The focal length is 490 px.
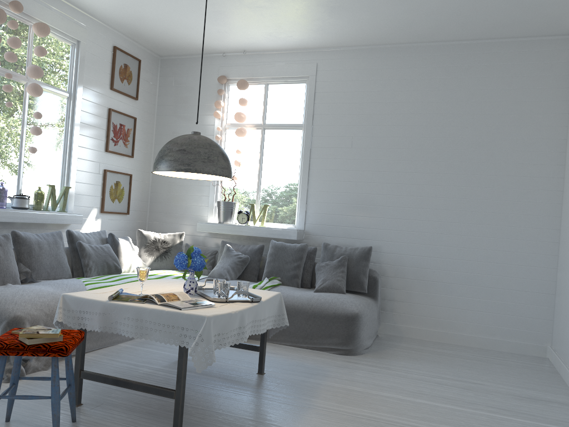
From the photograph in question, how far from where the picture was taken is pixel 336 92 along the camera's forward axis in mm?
6563

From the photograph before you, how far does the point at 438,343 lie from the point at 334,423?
120 inches

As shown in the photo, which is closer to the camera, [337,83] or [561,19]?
[561,19]

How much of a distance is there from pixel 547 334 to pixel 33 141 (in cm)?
623

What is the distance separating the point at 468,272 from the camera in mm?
5940

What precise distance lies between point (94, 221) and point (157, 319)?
3926 millimetres

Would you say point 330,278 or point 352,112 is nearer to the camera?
point 330,278

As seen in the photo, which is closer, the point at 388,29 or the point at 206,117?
the point at 388,29

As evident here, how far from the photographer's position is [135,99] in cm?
703

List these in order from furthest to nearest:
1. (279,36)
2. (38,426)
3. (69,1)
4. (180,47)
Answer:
(180,47), (279,36), (69,1), (38,426)

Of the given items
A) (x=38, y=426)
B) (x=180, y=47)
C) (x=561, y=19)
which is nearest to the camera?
(x=38, y=426)

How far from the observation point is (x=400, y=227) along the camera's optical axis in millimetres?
6226

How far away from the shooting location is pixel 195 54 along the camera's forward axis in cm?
726

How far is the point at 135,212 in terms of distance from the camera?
7.25 metres

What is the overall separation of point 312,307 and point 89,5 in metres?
4.36

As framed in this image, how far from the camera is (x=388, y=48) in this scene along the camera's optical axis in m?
6.34

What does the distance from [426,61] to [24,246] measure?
199 inches

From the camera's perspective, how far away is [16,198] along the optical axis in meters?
5.21

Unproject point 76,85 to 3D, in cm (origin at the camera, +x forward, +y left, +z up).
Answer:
(600, 253, 166)

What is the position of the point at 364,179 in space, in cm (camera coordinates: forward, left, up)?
(640, -104, 55)

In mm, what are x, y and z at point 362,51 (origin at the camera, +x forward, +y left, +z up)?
(6456, -1023, 2240)

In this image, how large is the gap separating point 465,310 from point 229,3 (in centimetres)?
449

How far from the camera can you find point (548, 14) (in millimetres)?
5142
